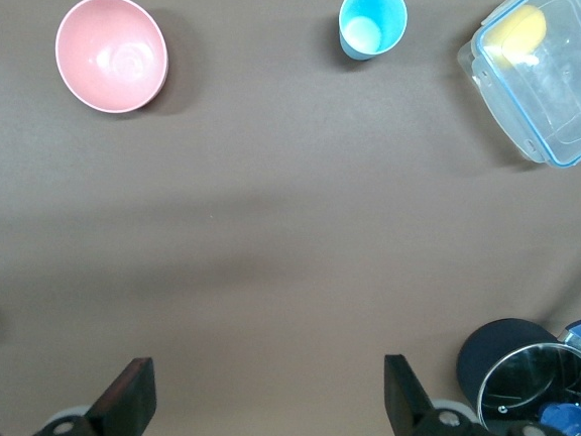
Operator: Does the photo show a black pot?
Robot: yes
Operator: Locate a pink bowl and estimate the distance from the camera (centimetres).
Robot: column 111, row 52, 51 cm
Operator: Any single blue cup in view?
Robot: yes
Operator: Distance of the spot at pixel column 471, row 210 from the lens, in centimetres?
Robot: 55
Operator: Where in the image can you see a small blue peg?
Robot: not in the image
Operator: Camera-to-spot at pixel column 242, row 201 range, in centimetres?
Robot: 55
